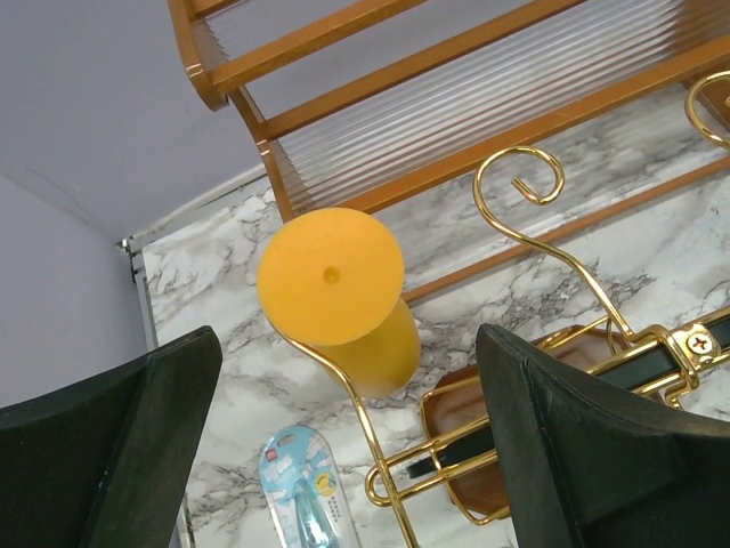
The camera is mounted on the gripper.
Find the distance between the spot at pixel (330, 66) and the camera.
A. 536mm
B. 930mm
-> A
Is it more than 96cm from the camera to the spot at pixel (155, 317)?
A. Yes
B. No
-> B
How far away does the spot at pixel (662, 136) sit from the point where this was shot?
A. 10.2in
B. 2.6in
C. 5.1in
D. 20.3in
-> D
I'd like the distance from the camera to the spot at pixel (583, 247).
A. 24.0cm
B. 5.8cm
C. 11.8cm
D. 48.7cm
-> D
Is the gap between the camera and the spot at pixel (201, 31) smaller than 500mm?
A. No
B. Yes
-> B
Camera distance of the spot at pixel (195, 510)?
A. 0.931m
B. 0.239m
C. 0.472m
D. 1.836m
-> C
